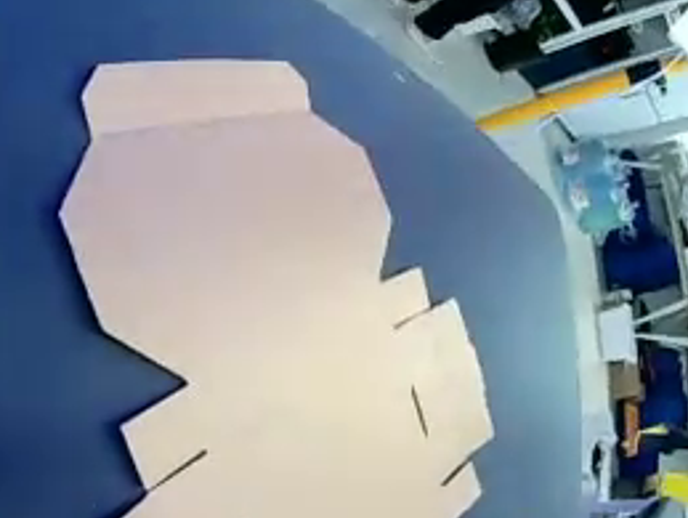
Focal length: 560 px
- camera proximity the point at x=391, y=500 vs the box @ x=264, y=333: box @ x=264, y=333
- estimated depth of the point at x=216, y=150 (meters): 0.330
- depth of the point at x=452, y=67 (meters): 2.745
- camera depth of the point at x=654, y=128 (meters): 4.065
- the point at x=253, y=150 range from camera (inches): 14.0
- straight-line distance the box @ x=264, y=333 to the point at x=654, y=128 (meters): 4.723
